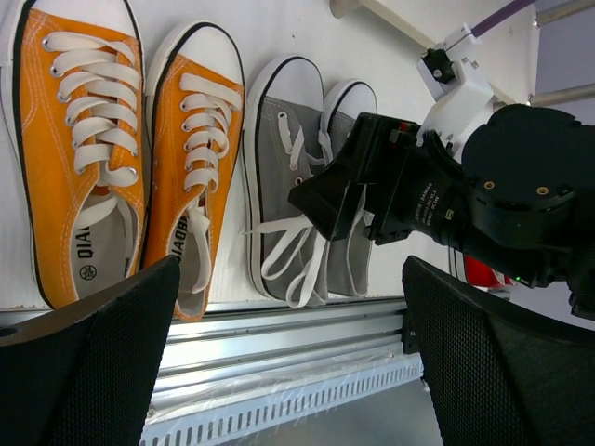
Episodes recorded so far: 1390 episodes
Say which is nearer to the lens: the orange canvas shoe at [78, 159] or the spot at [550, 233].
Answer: spot at [550, 233]
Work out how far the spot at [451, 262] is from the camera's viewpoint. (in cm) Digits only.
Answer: 64.4
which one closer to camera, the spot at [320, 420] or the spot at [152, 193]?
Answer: spot at [152, 193]
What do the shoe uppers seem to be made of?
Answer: They seem to be made of canvas fabric.
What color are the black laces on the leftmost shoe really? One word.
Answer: White
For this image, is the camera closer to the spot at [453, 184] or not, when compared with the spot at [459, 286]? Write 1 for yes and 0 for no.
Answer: 0
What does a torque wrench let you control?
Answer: How tightly a bolt is turned
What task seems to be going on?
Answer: A robot arm seems to be handling the laces of a shoe.
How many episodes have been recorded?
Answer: 1390 episodes have been recorded so far.
